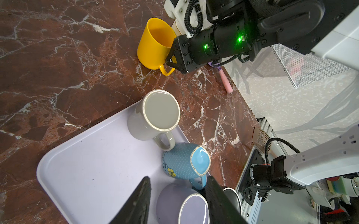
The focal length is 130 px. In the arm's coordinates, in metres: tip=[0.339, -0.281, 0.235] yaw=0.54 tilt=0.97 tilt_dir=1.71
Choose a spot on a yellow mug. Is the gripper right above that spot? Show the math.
Yellow mug: at (153, 45)
Spot straight below the gripper: (125, 174)
Offset right in the picture ~ 0.006 m
Offset up in the picture ~ 0.260 m
Picture right, in the arm's axes = (cos(yaw), sin(yaw)) = (cos(0.54), sin(0.54)) = (0.858, 0.514)
Picture up, in the arm's axes = (-sin(yaw), cos(yaw)) = (-0.514, 0.858)
Move = offset right * picture right + offset up * picture up = 0.006 * (0.858, 0.514) + 0.260 * (-0.514, 0.858) = (-0.128, 0.226) m
Goal = tip + move = (0.339, -0.281) + (-0.128, 0.226) = (0.211, -0.055) m
Distance to move = sqrt((-0.128)**2 + 0.226**2) = 0.260 m
Lined up (within 0.02 m)? 0.260 >= 0.02, so no
